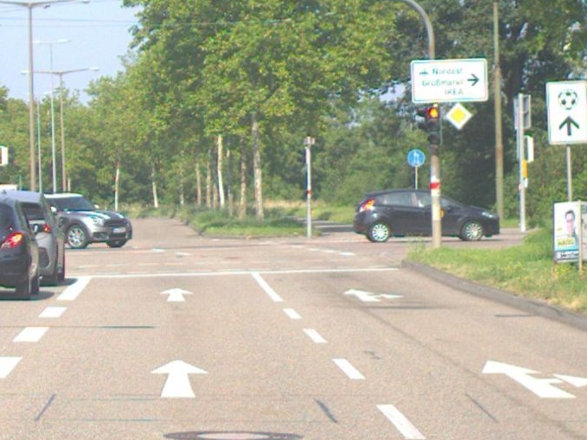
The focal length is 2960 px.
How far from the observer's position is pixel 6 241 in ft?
134

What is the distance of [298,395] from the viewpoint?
2205 cm

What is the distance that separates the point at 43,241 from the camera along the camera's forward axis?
41.1m

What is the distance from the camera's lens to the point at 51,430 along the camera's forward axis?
1875 centimetres

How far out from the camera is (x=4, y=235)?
135 feet

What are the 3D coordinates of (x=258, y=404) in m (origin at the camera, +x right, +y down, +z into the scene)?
(-0.25, 1.30, 21.08)

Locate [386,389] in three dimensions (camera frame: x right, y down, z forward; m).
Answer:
(0.71, 1.29, 22.72)

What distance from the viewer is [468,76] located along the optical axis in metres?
61.6

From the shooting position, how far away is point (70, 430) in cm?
1862

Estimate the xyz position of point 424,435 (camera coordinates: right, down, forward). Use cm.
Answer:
(81, 132, 1838)

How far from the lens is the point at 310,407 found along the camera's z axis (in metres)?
20.8

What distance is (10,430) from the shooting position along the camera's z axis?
18556mm
